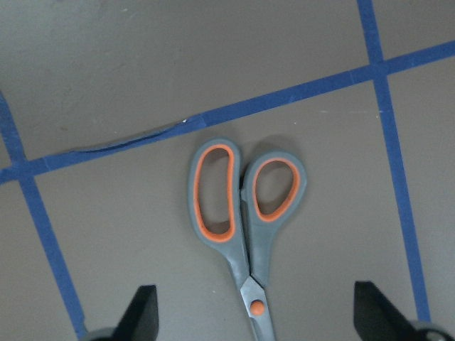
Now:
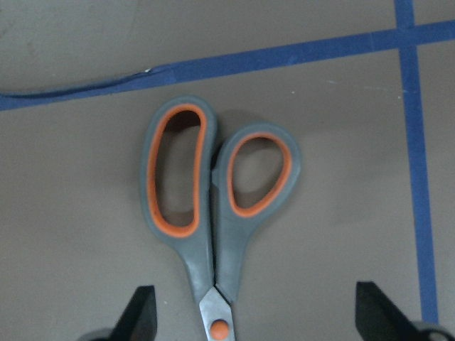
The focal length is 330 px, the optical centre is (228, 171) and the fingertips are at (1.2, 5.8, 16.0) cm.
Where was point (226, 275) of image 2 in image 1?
[258, 266]
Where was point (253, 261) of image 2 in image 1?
[278, 254]
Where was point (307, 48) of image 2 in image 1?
[303, 88]
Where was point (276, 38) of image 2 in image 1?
[278, 84]
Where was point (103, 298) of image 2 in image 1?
[166, 292]
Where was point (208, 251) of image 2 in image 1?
[243, 250]
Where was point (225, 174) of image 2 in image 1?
[250, 192]
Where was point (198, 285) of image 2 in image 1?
[238, 276]
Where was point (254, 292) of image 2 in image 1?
[281, 277]
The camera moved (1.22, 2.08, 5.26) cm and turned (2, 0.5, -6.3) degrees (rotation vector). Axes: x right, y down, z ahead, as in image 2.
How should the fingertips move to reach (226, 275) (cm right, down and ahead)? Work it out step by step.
Match in image 1: (258, 266)
Lens distortion: small
With the camera's turn undone = (258, 266) rotated by (-2, -0.5, 6.3) degrees = (244, 281)
Disparity in x = 244 - 226 = 18 px
Pixels from centre = 244 - 228 = 16 px
Depth = (focal length × move right - pixels from centre × move ahead) / disparity = (330 × 1.22 - 16 × 5.26) / 18 = (402.6 - 84.16) / 18 = 318.44 / 18 = 17.7 cm
Right of the camera = (x - centre x) × depth / focal length = (226 - 228) × 17.7 / 330 = -0.1 cm
Down from the camera = (y - centre y) × depth / focal length = (275 - 171) × 17.7 / 330 = 5.6 cm
From the fingertips = (right, down, depth) - fingertips = (-0.1, 5.6, 17.7) - (1.2, 5.8, 16.0) = (-1.3, -0.2, 1.7) cm
Between the fingers? no
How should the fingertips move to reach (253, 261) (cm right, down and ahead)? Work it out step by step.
Match in image 1: (278, 254)
Lens distortion: small, but the parallax is too slight for a reliable depth
Depth ≈ 17.6 cm
Right of the camera = (x - centre x) × depth / focal length = (253 - 228) × 17.6 / 330 = 1.3 cm
Down from the camera = (y - centre y) × depth / focal length = (261 - 171) × 17.6 / 330 = 4.8 cm
From the fingertips = (right, down, depth) - fingertips = (1.3, 4.8, 17.6) - (1.2, 5.8, 16.0) = (0.1, -1.0, 1.6) cm
Between the fingers? no
